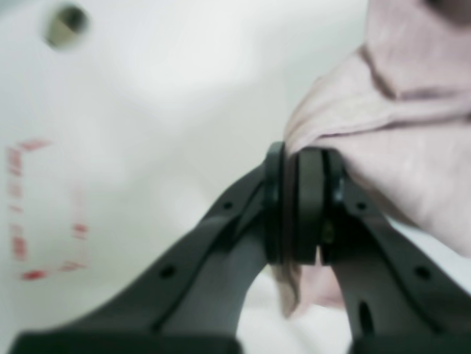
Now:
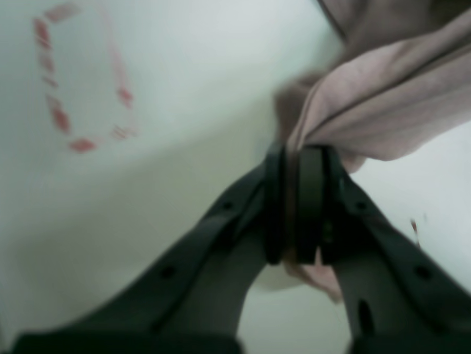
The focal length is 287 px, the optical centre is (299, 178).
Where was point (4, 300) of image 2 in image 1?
out of view
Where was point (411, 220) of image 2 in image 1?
out of view
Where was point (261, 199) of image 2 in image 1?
on the gripper
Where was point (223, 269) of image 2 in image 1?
on the gripper
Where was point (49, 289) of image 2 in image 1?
out of view
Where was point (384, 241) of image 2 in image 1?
on the gripper
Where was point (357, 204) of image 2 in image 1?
on the gripper
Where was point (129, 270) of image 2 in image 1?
out of view
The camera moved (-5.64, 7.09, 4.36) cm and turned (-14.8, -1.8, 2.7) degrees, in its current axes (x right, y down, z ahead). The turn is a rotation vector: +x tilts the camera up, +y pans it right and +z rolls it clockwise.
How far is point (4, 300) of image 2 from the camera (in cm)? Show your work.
Match in image 1: out of view, so can't triangulate
Estimated depth ≈ 30.4 cm
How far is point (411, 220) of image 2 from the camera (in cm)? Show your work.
Match in image 1: out of view, so can't triangulate
Estimated depth ≈ 23.7 cm
